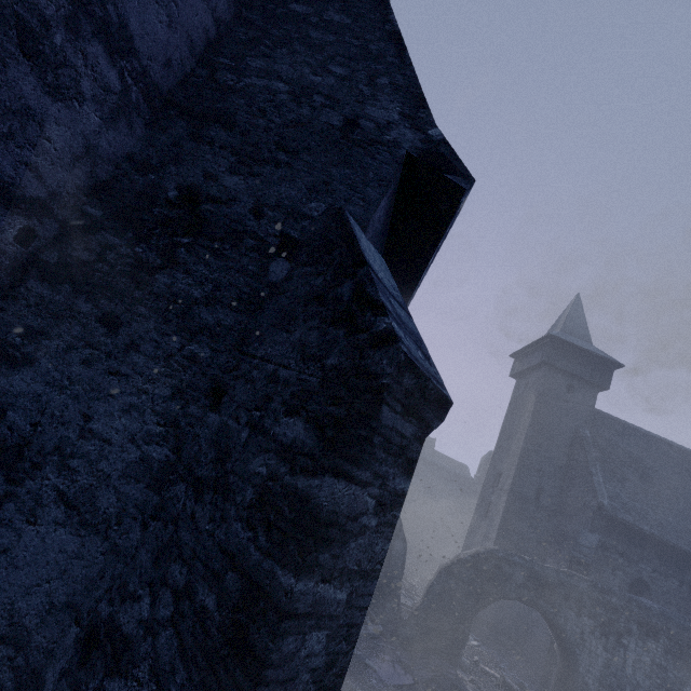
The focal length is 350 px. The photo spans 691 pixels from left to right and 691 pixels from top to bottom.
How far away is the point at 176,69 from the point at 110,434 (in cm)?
353

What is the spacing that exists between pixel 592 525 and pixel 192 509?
18120mm

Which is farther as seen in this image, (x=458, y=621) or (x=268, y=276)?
(x=458, y=621)

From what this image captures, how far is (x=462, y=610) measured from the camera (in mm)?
10516

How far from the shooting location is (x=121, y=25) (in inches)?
111

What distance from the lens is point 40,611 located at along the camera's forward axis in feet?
7.13

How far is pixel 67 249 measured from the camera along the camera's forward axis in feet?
9.76

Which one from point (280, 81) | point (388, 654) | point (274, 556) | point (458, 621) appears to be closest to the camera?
point (274, 556)

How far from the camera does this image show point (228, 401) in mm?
2465

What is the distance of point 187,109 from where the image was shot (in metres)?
3.50

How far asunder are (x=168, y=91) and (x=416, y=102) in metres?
2.50

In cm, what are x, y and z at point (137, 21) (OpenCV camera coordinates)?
(-176, -274, 292)

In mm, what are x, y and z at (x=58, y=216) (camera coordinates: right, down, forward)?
(-2458, -1106, 2963)

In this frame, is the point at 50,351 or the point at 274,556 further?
the point at 50,351

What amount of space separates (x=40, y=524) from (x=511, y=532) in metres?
19.1

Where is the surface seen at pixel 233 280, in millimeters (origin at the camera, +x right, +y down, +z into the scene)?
(-938, -548, 2900)

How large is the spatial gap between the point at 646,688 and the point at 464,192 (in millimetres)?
14783

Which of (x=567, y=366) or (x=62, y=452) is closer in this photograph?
(x=62, y=452)

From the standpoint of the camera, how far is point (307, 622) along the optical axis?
4.99ft

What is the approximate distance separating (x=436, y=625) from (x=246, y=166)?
1297cm

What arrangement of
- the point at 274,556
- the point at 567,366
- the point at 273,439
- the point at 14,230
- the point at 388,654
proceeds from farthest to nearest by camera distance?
the point at 567,366 > the point at 388,654 > the point at 14,230 > the point at 273,439 > the point at 274,556

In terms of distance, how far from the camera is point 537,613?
15.3 m

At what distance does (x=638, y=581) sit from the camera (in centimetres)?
1427
